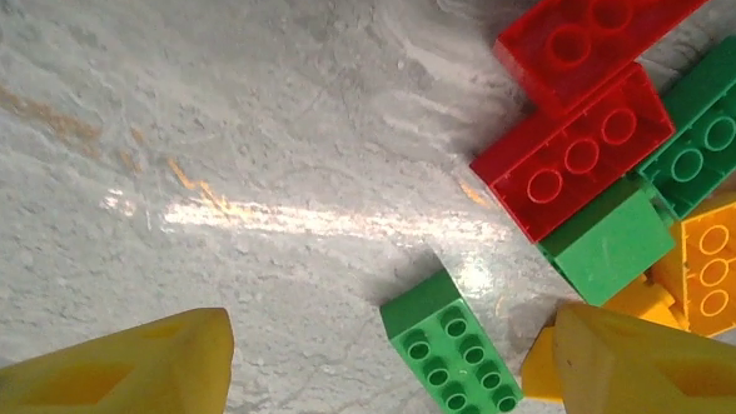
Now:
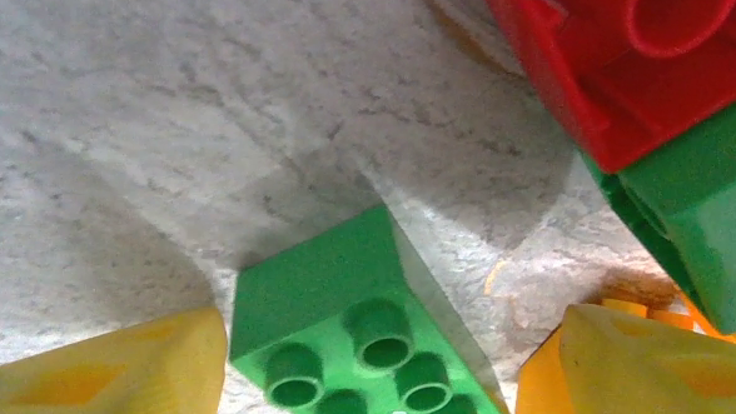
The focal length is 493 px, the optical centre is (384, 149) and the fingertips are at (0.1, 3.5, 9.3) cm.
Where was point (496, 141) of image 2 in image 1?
[492, 237]
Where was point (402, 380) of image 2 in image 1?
[463, 347]
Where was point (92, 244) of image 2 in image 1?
[319, 295]
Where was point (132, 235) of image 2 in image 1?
[337, 290]
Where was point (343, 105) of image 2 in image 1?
[428, 227]
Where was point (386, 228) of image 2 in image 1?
[446, 279]
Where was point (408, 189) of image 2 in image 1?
[456, 261]
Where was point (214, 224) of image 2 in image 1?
[372, 283]
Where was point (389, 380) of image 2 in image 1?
[457, 348]
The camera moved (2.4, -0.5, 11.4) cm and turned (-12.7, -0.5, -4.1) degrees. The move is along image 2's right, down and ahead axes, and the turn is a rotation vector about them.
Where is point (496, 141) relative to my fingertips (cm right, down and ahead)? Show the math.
Same point in image 1: (492, 237)
Lens distortion: small
Corrected for the turn = (492, 237) rotated by (12.7, 0.5, 4.1) degrees = (492, 134)
Disparity in y = 134 − 141 = -7 px, too small to triangulate
Depth ≈ 8.6 cm
Right of the camera = (x − centre x) × depth ÷ focal length = (496 − 384) × 8.6 ÷ 493 = 2.0 cm
Down from the camera = (y − centre y) × depth ÷ focal length = (141 − 149) × 8.6 ÷ 493 = -0.1 cm
From the fingertips = (right, down, depth) − fingertips = (2.0, -0.1, 8.6) − (0.1, 3.5, 9.3) = (1.9, -3.6, -0.7) cm
Would closing now pinch that exact spot? no
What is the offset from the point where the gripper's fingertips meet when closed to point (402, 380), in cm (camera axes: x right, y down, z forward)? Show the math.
Same point in image 1: (463, 347)
Lens distortion: small
Corrected for the turn = (463, 347) rotated by (12.7, 0.5, 4.1) degrees = (453, 234)
Disparity in y = 234 − 380 = -146 px
Pixels from centre = 234 − 149 = 85 px
Depth = (focal length × move down − pixels from centre × move ahead) ÷ disparity = (493 × (-0.5) − 85 × 11.4) ÷ (-146) = (-246.5 − 969) ÷ (-146) = -1215.5 ÷ (-146) = 8.3 cm
Right of the camera = (x − centre x) × depth ÷ focal length = (402 − 384) × 8.3 ÷ 493 = 0.3 cm
Down from the camera = (y − centre y) × depth ÷ focal length = (380 − 149) × 8.3 ÷ 493 = 3.9 cm
From the fingertips = (right, down, depth) − fingertips = (0.3, 3.9, 8.3) − (0.1, 3.5, 9.3) = (0.2, 0.4, -1.0) cm
Would closing now pinch that exact spot? yes
